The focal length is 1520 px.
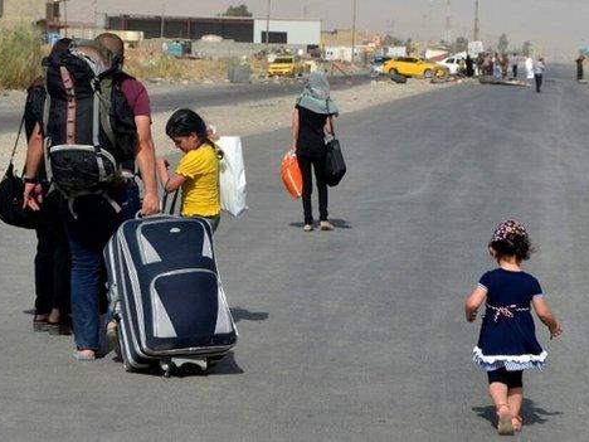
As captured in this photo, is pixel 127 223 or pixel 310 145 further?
pixel 310 145

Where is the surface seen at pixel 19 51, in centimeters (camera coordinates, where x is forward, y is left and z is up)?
(5110, 928, 573)

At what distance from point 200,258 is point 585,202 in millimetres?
11546

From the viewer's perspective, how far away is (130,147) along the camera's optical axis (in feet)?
27.3

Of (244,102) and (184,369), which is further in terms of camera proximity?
(244,102)

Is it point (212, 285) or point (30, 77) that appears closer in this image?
point (212, 285)

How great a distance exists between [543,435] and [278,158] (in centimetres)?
1760

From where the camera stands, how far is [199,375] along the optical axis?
810cm

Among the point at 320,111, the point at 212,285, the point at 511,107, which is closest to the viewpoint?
the point at 212,285

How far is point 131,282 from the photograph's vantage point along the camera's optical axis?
806cm

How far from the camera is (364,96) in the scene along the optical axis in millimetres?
59155

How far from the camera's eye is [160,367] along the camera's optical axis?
8095 mm

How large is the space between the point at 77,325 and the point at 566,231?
8.26m

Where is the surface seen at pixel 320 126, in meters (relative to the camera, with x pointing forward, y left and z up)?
(15.33, -0.26, 0.95)

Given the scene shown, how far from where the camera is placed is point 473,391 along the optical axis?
25.9ft

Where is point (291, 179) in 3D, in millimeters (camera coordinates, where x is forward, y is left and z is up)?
(15563, 32, 426)

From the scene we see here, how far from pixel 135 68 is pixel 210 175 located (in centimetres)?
6950

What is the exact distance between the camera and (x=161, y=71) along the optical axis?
78623 millimetres

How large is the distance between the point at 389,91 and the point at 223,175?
5765 centimetres

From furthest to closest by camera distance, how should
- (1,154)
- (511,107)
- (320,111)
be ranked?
(511,107), (1,154), (320,111)

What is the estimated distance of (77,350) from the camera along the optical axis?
27.8ft

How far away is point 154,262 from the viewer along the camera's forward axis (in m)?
8.02

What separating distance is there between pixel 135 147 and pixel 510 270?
238 centimetres
